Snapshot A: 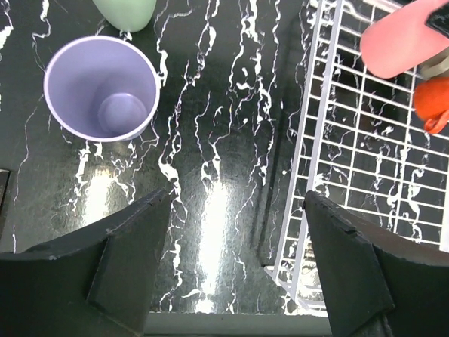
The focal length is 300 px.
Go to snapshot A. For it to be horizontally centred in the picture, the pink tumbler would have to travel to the left.
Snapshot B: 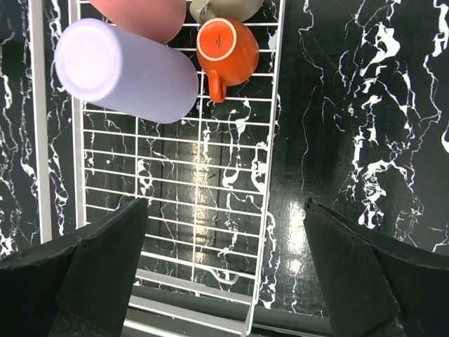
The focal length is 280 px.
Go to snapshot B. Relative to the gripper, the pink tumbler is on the left.
